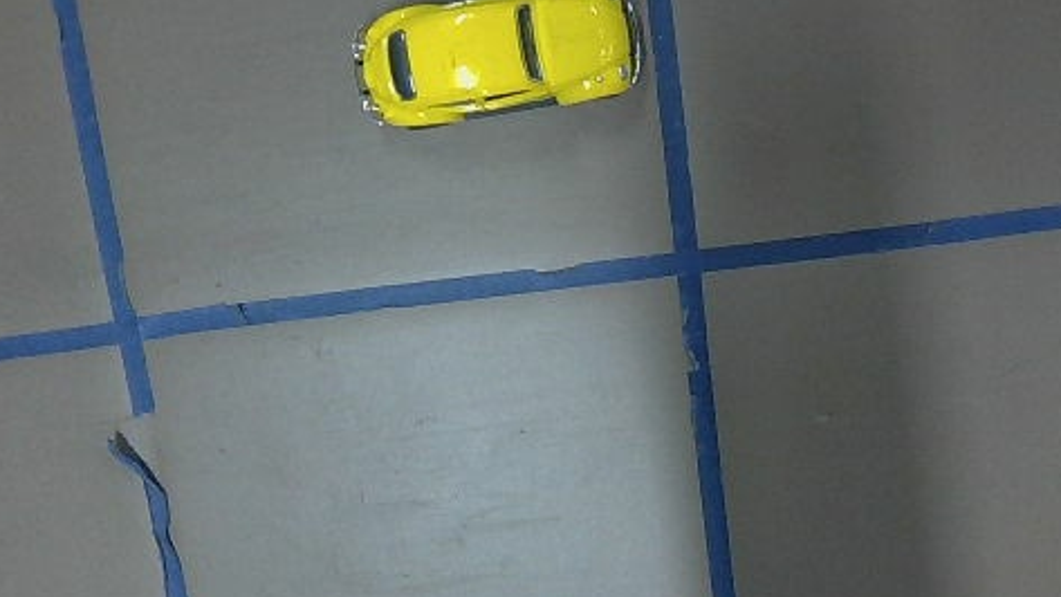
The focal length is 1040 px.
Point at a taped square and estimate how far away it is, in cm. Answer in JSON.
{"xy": [431, 517], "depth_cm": 45.7}
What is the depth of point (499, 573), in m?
0.461
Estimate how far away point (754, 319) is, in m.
0.442
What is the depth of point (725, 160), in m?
0.432
